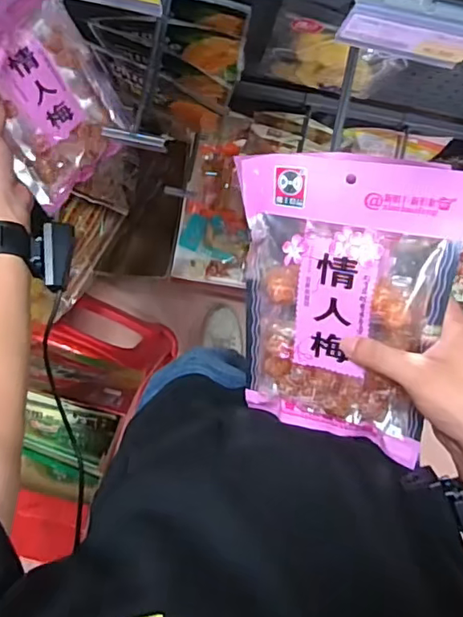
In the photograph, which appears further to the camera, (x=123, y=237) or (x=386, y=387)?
(x=123, y=237)

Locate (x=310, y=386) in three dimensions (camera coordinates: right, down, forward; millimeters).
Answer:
(71, 69, 492)

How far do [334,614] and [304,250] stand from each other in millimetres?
252

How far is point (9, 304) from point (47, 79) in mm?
285

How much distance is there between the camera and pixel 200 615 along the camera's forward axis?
30.7cm

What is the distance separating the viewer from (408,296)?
0.427 meters

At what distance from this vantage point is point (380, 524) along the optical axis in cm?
38.7

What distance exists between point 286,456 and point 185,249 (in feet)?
3.049

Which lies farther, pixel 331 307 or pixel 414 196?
pixel 331 307

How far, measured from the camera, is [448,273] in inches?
16.00

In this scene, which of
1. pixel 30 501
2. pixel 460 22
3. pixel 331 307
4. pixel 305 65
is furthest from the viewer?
pixel 30 501

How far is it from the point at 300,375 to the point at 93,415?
49.7cm

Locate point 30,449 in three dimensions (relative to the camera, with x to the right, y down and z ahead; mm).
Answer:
(-333, 232, 898)

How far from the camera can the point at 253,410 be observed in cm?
53.3

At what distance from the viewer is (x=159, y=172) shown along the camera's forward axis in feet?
3.983

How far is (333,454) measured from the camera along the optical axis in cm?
45.8

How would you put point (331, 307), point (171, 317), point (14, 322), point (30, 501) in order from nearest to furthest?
point (331, 307) → point (14, 322) → point (30, 501) → point (171, 317)

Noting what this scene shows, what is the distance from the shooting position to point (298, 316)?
0.462m

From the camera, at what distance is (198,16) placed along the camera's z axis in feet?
2.017

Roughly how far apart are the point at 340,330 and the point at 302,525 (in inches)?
6.18

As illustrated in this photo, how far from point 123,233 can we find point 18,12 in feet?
2.301

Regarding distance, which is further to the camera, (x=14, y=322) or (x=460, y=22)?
(x=14, y=322)

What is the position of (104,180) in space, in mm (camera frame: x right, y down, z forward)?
(-233, -236, 984)
